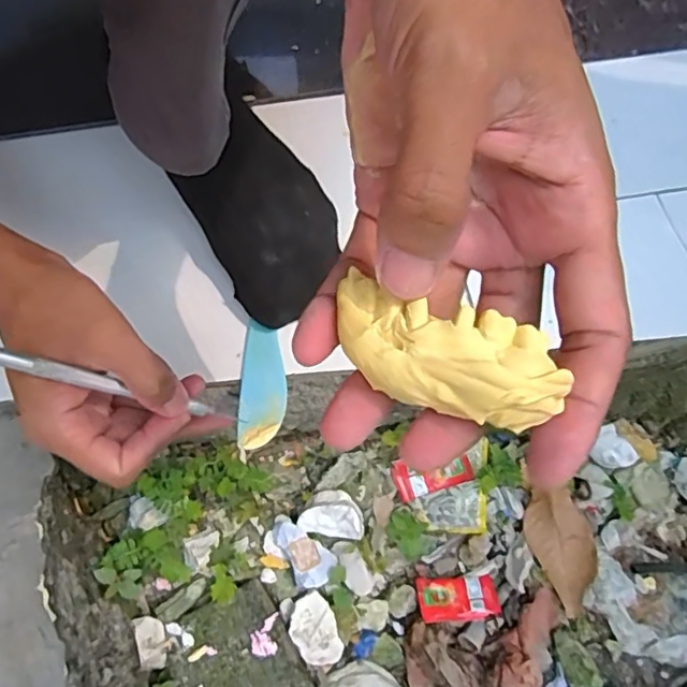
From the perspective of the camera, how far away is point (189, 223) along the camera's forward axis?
454 mm

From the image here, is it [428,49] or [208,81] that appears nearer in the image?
[428,49]

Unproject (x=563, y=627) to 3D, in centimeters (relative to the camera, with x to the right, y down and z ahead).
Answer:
(17.7, 22.9, 51.1)

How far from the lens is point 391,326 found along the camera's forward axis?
16.6 centimetres

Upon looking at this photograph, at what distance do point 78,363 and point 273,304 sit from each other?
144mm

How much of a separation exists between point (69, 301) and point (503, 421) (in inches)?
8.98

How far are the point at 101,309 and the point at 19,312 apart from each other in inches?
1.50

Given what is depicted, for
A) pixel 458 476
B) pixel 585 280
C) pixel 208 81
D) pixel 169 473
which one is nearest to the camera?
pixel 585 280

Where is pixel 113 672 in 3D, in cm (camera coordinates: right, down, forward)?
(-15.0, 21.5, 41.4)

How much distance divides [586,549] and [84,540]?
38.4 cm

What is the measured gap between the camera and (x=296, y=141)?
506 mm

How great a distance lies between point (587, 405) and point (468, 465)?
391mm

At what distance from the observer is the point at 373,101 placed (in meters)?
0.190

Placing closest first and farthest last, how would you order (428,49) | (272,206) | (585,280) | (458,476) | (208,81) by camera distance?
(428,49), (585,280), (208,81), (272,206), (458,476)

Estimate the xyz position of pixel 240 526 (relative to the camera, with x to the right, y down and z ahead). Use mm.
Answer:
(-82, 147, 509)

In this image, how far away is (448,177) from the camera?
14.5 cm

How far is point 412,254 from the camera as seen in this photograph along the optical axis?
15.7 cm

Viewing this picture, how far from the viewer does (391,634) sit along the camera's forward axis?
49.7 cm

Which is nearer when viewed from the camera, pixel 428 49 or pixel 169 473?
pixel 428 49

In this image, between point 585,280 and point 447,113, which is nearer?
point 447,113

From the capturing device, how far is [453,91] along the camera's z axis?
14.3 centimetres

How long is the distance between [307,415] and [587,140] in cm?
34.4

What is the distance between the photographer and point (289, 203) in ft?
1.421
